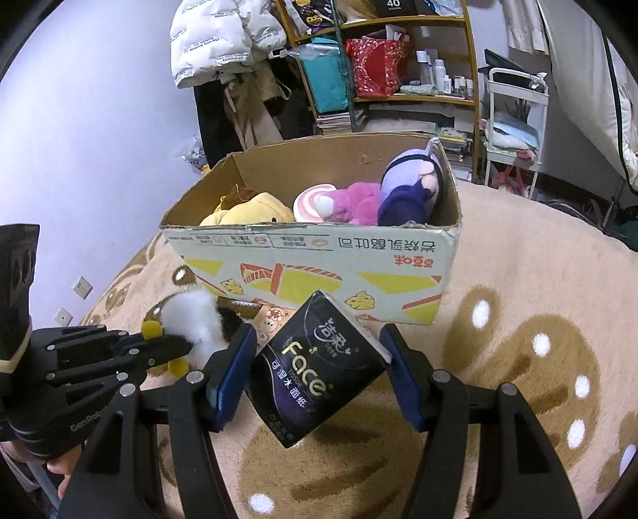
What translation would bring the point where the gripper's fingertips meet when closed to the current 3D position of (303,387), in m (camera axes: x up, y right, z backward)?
(-0.014, -0.007, 0.035)

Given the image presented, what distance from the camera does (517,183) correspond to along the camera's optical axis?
2.435ft

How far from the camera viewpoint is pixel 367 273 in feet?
0.525

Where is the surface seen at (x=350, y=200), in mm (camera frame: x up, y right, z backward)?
(55, 28, -205)

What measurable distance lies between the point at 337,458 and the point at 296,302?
5.51 inches

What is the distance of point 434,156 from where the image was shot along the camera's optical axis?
158 mm

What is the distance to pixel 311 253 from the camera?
0.158m

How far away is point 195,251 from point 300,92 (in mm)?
1108

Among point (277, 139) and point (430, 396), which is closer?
point (430, 396)

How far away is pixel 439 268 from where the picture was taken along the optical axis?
137mm

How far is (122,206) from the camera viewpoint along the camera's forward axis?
34.74 inches

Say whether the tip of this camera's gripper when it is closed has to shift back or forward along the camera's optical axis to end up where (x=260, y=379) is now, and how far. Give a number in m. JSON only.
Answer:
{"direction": "back", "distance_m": 0.027}

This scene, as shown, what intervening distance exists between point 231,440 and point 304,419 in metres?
0.137

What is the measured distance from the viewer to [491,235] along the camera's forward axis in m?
0.234

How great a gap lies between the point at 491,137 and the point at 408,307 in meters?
0.727

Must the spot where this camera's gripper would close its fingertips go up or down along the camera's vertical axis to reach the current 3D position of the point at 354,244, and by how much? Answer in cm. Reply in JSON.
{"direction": "up", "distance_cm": 4.9}

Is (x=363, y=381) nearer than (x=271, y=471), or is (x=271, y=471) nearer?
(x=363, y=381)

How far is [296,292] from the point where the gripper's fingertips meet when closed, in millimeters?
81

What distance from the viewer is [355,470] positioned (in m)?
0.133

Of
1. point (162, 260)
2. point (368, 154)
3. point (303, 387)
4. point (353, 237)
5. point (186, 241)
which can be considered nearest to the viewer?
point (303, 387)

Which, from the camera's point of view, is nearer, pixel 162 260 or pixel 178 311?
pixel 178 311

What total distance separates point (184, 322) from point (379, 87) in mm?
962

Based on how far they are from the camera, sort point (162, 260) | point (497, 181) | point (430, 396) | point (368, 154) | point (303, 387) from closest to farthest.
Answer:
1. point (430, 396)
2. point (303, 387)
3. point (368, 154)
4. point (162, 260)
5. point (497, 181)

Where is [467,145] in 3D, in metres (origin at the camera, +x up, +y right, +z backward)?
(0.460, 0.579, -0.738)

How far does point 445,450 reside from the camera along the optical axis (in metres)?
0.044

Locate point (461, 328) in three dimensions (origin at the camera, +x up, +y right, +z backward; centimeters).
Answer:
(-5.5, 12.5, -18.2)

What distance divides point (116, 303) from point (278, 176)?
14.82 inches
